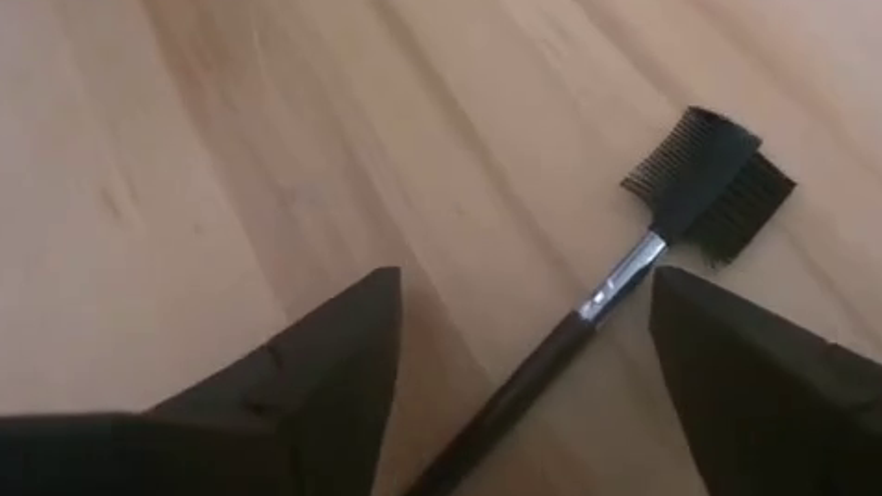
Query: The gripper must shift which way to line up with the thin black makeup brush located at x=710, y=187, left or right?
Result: I'd say right.
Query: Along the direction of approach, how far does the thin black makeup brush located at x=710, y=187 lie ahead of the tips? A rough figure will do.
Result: That'd be 1 cm.
